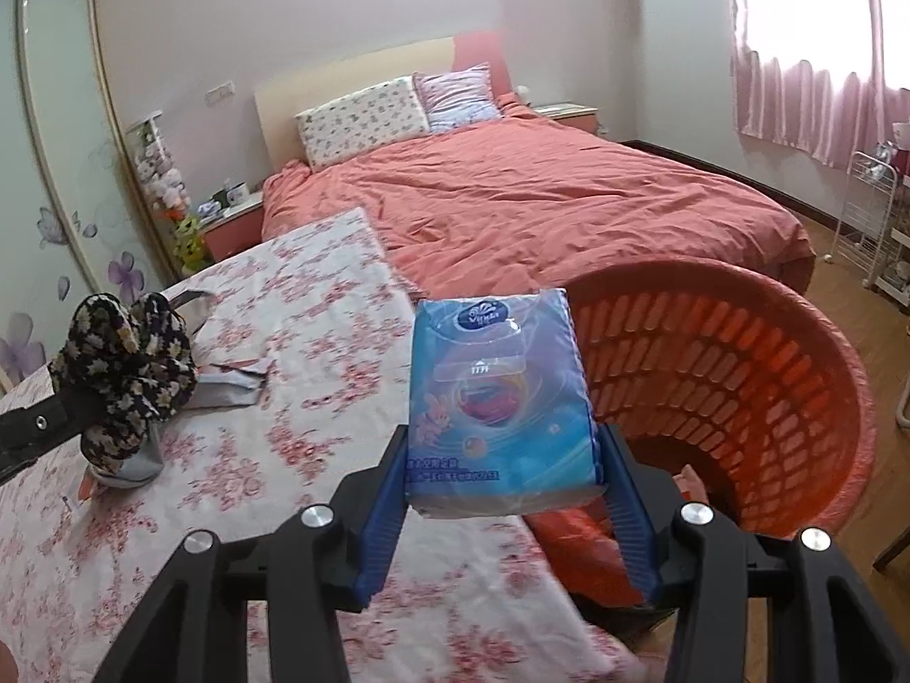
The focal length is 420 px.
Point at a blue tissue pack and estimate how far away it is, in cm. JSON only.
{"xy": [501, 425], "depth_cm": 11.2}
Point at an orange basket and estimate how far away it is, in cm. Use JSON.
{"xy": [718, 373], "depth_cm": 38.2}
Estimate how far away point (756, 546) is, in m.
0.066
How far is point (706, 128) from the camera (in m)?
2.404
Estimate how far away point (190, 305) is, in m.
0.272
